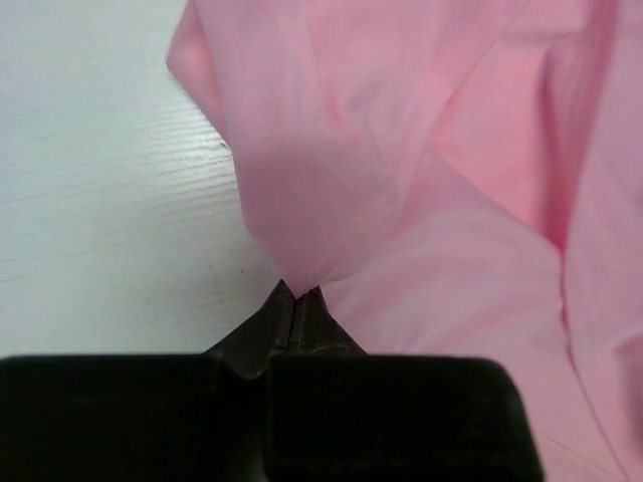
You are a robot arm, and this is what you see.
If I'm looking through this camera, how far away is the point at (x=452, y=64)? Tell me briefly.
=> 7.3 inches, roughly.
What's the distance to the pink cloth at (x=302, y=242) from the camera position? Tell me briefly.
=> That's 7.5 inches.
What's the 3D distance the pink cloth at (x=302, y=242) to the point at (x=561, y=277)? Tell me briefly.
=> My estimate is 5.5 inches.
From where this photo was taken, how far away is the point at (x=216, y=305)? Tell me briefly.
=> Roughly 7.8 inches from the viewpoint.
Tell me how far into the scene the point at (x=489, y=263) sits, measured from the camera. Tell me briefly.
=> Estimated at 7.9 inches.
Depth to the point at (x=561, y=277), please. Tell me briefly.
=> 8.3 inches.
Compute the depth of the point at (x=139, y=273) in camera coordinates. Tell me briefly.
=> Roughly 7.6 inches.
